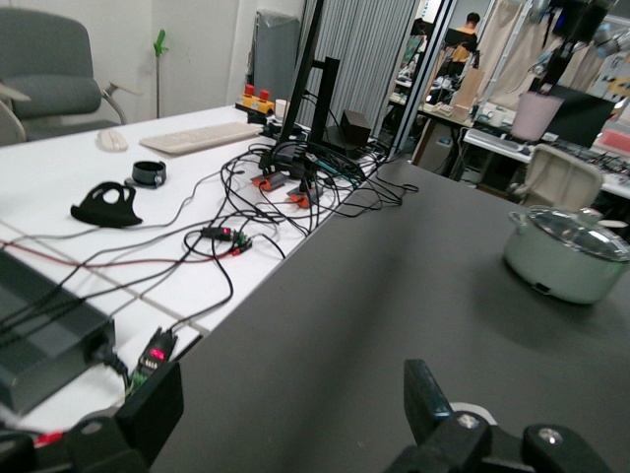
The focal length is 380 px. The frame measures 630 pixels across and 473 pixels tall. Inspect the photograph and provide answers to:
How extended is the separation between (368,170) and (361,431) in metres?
0.98

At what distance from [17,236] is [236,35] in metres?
1.90

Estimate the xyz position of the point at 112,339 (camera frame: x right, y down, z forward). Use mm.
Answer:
(-255, 123, 470)

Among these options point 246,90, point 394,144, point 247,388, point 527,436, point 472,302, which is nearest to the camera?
point 527,436

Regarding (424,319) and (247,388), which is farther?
(424,319)

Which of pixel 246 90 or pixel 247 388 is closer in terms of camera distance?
pixel 247 388

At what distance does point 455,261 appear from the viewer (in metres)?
0.92

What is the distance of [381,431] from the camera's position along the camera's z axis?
485mm

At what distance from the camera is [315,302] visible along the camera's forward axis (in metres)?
0.67

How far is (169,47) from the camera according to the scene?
236.6 centimetres

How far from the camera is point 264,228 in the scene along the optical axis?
842 millimetres

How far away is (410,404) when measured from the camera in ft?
0.46

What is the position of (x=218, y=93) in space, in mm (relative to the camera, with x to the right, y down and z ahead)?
(-618, -908, 2343)

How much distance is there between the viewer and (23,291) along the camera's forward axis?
0.46 m

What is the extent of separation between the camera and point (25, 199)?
2.373 ft

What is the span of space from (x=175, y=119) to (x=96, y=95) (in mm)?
899

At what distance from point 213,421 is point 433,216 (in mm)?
872
